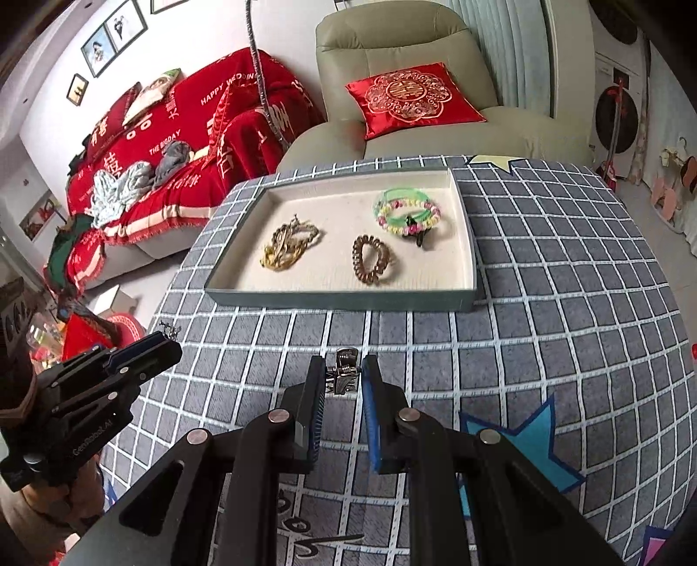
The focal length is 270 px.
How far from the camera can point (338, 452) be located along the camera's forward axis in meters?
0.187

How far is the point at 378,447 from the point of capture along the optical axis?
7.1cm

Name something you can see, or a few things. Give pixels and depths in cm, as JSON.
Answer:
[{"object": "small silver clip", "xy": [345, 370], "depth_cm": 12.7}]

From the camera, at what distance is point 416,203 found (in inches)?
11.79

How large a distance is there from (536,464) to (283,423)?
198 mm

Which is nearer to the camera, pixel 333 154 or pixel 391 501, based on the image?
pixel 391 501

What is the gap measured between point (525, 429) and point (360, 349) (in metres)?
0.161

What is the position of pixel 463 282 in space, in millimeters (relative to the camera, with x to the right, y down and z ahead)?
(120, -15, 246)

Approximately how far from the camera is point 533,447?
5.62 inches

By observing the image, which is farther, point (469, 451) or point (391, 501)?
point (391, 501)

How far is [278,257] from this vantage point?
319mm

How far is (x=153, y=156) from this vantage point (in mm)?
1277

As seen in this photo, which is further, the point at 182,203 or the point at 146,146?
the point at 146,146

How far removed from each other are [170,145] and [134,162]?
15.98 inches

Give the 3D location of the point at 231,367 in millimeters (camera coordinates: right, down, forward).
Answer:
(-115, 73, 259)

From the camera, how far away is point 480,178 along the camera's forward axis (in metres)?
0.342

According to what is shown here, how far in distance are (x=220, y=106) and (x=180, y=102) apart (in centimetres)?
70.1

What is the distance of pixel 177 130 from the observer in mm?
1193
